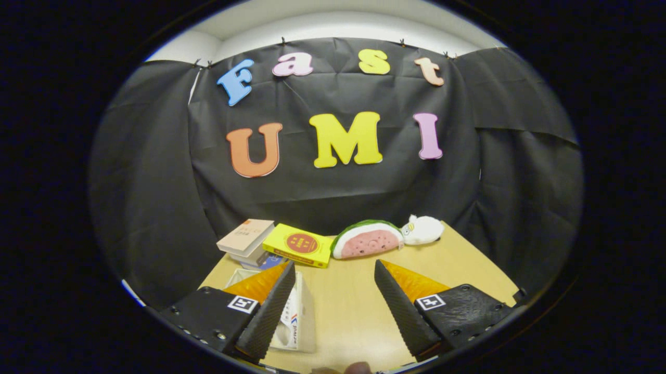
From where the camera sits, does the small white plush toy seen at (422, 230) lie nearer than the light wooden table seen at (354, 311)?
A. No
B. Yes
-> A
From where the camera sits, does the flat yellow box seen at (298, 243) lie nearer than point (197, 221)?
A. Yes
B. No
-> A
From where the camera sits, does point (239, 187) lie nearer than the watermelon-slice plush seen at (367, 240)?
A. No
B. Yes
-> A
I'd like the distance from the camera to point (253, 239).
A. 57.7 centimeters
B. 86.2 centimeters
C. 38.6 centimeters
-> A
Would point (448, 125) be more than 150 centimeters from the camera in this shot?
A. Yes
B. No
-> B
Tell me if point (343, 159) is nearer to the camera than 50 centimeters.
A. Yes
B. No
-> B
